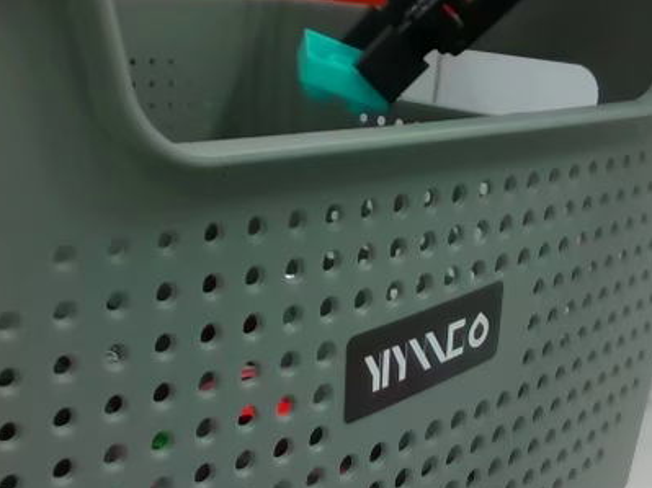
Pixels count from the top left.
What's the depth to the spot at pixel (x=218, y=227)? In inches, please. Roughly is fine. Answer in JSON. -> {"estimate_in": 7}
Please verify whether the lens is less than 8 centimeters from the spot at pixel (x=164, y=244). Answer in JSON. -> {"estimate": false}
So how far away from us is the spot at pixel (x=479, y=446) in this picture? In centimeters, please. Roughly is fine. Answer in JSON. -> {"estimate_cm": 27}
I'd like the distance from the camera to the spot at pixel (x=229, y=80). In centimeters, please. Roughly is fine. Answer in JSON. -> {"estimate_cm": 49}
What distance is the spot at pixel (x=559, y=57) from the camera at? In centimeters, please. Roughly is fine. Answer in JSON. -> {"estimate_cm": 41}
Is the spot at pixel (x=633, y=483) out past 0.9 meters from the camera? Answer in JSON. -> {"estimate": false}
